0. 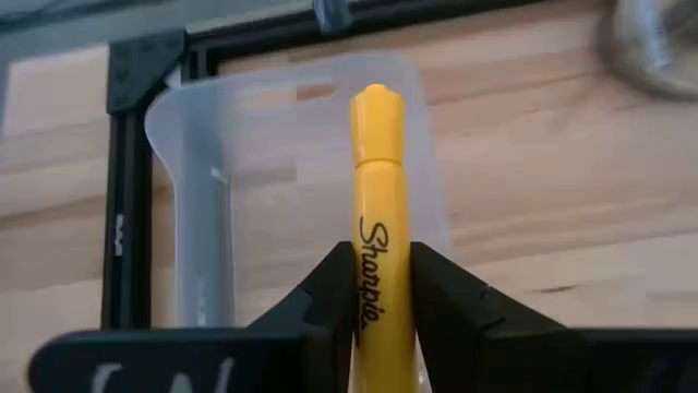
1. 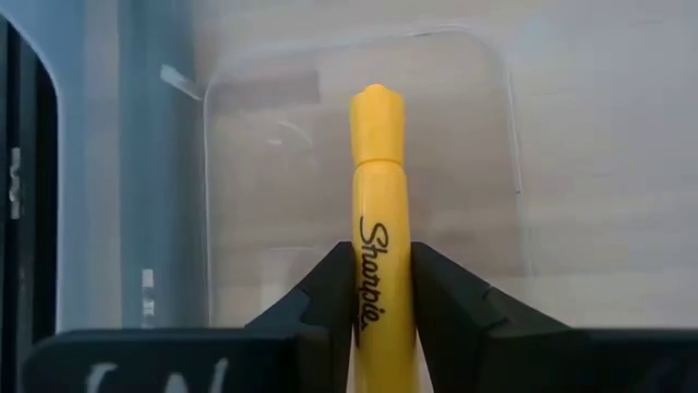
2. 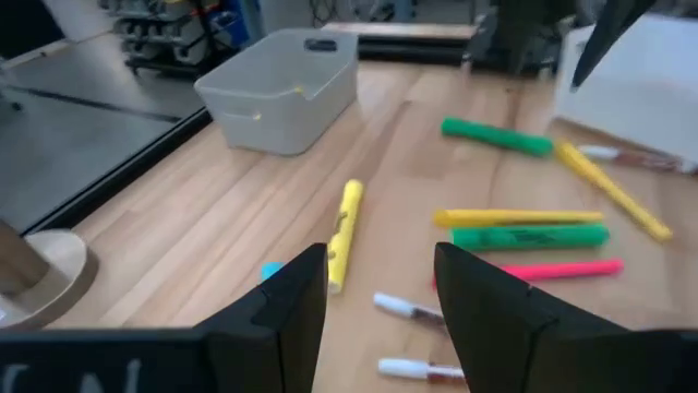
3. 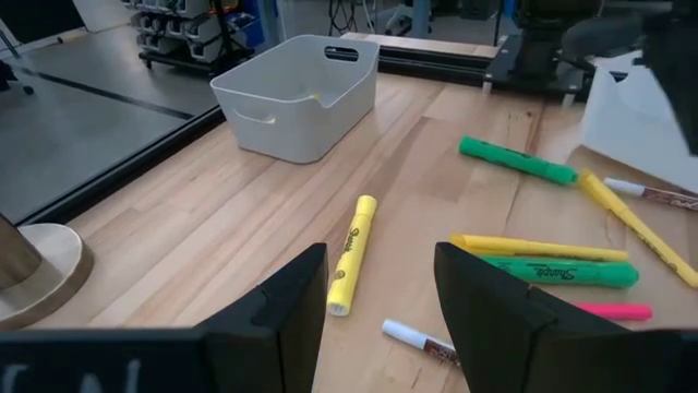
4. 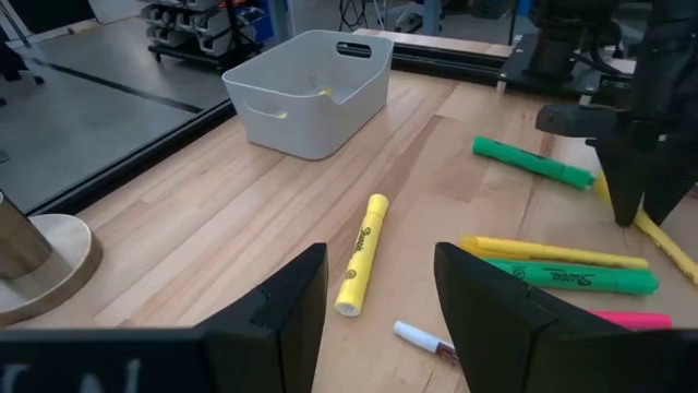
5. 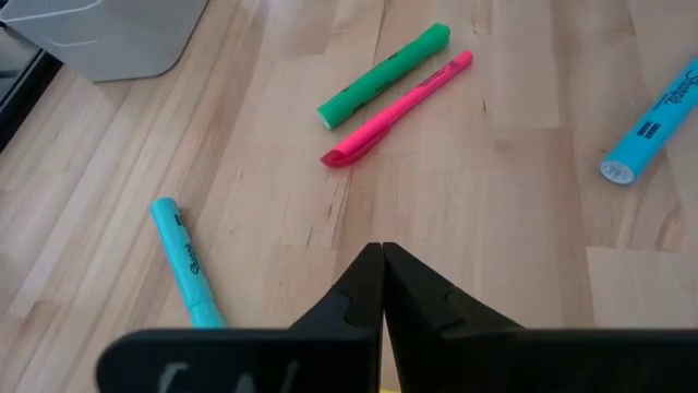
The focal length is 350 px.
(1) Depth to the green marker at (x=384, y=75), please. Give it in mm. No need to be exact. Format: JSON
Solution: {"value_mm": 263}
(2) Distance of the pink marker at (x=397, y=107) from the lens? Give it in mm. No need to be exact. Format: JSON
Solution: {"value_mm": 252}
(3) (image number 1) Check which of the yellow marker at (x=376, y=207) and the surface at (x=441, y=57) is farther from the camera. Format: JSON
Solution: {"value": "surface at (x=441, y=57)"}
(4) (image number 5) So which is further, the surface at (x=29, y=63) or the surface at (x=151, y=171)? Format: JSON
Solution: {"value": "surface at (x=29, y=63)"}
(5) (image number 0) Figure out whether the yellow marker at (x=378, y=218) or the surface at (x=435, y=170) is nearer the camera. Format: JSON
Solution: {"value": "yellow marker at (x=378, y=218)"}
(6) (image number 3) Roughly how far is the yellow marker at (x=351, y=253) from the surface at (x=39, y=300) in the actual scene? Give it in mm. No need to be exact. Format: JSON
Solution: {"value_mm": 240}
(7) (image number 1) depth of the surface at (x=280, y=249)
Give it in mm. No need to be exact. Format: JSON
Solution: {"value_mm": 137}
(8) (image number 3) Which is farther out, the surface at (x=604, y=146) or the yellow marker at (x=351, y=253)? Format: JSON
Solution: {"value": "surface at (x=604, y=146)"}
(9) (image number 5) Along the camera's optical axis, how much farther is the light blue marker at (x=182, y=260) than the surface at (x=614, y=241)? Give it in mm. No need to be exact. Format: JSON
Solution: {"value_mm": 44}
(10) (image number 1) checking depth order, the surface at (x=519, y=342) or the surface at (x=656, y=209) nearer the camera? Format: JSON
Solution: {"value": "surface at (x=519, y=342)"}
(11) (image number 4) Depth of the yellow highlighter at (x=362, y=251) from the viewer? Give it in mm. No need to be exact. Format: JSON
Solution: {"value_mm": 278}
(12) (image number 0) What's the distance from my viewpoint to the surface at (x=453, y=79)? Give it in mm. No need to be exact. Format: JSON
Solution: {"value_mm": 252}
